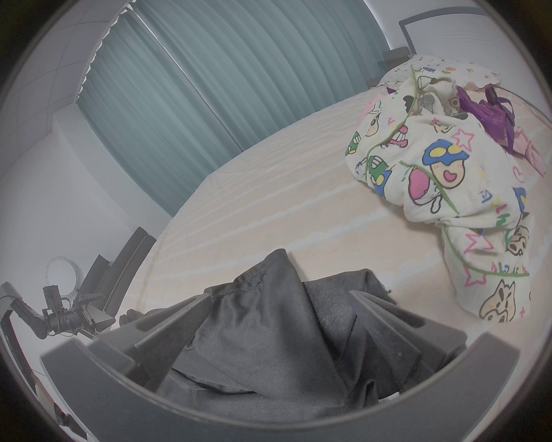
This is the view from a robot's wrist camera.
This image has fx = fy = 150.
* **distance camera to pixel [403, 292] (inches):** 3.7
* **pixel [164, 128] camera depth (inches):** 49.1
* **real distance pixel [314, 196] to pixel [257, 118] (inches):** 52.0
